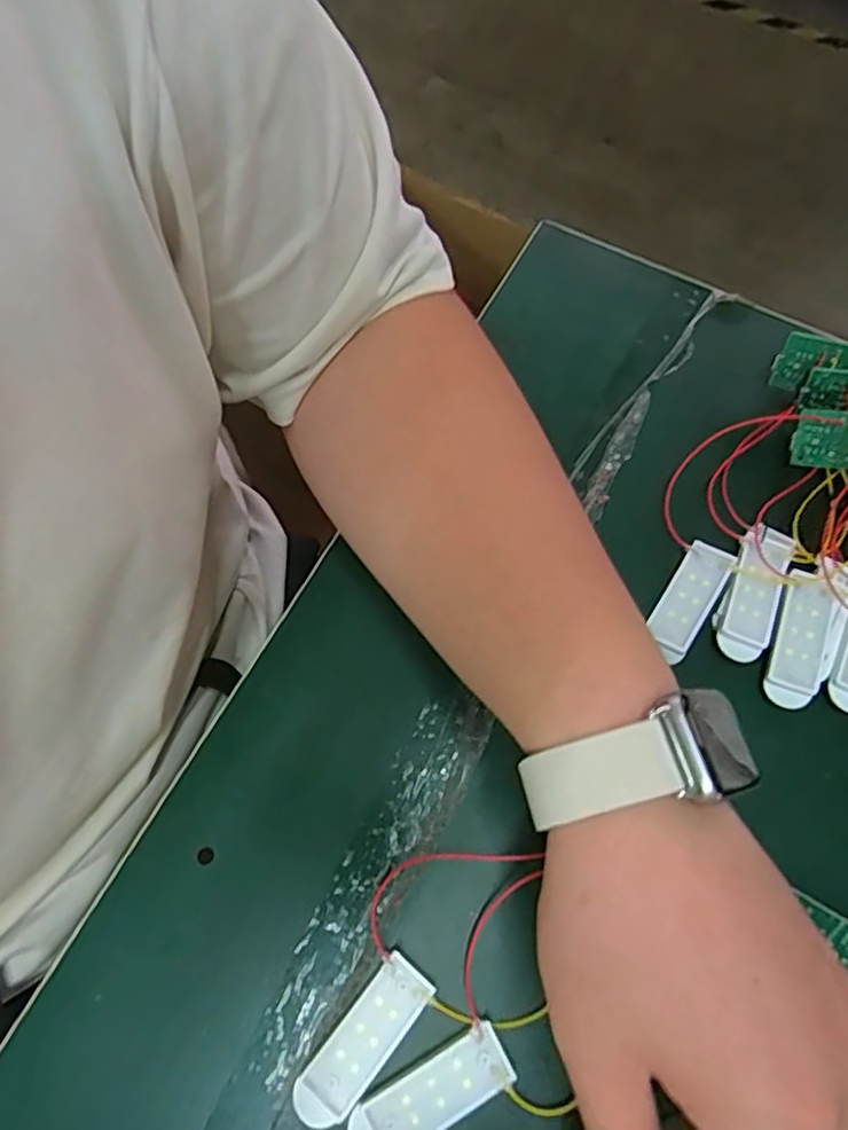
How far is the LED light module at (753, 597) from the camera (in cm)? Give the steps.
Edges: (777, 532), (730, 660)
Real size ≈ 6.0 cm
Size in pixels = sqrt((777 - 730)^2 + (660 - 532)^2) = 136 px
Focal length ≈ 680 px
Depth = focal length * real size / size in pixels = 680 * 6.0 / 136 = 30.0 cm
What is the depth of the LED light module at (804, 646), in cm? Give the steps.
Edges: (821, 584), (788, 710)
Real size ≈ 5.5 cm
Size in pixels = sqrt((821 - 788)^2 + (710 - 584)^2) = 130 px
Depth = focal length * real size / size in pixels = 680 * 5.5 / 130 = 28.8 cm
